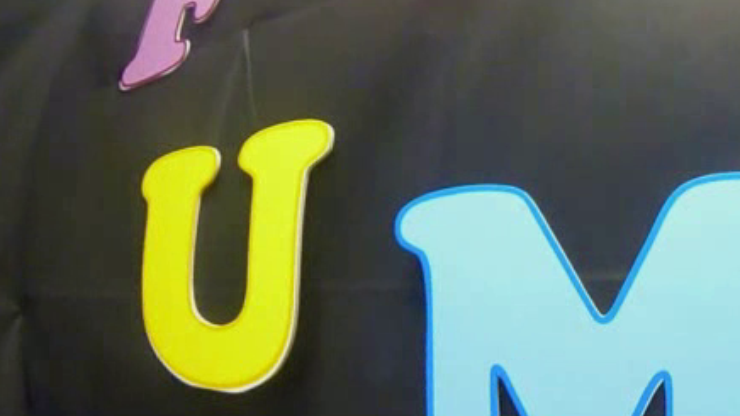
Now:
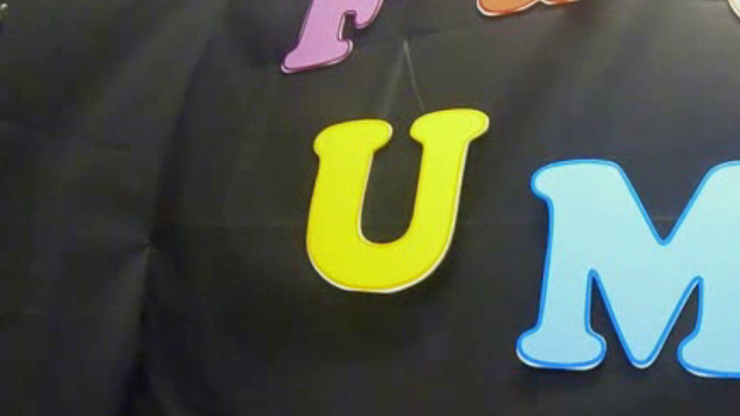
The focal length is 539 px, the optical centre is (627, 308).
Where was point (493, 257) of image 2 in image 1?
[364, 340]
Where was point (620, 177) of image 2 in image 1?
[530, 212]
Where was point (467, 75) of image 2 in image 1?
[317, 69]
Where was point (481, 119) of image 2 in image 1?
[324, 134]
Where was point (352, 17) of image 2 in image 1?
[191, 11]
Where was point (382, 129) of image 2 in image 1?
[209, 159]
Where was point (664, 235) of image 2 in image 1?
[604, 304]
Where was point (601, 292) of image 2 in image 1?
[513, 399]
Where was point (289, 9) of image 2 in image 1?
[135, 11]
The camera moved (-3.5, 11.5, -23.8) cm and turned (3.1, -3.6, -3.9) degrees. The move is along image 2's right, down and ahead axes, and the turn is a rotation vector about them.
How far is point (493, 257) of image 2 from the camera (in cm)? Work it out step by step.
Match in image 1: (364, 340)
Lens distortion: too large to triangulate
Estimated depth ≈ 66.7 cm
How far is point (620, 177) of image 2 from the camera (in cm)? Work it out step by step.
Match in image 1: (530, 212)
Lens distortion: too large to triangulate
Estimated depth ≈ 63.4 cm
